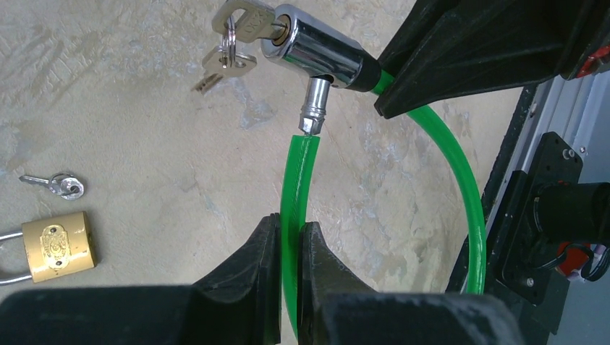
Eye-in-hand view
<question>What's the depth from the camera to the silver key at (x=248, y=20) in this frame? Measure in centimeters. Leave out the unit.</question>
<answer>10.8</answer>
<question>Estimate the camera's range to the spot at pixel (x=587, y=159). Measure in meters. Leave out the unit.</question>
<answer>0.409</answer>
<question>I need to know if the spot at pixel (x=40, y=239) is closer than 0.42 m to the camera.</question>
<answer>Yes</answer>
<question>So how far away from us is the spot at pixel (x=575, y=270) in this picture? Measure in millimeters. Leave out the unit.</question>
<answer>353</answer>
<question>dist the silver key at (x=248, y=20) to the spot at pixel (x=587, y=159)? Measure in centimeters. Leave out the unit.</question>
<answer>50.1</answer>
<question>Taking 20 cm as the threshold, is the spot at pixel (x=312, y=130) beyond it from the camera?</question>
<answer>No</answer>
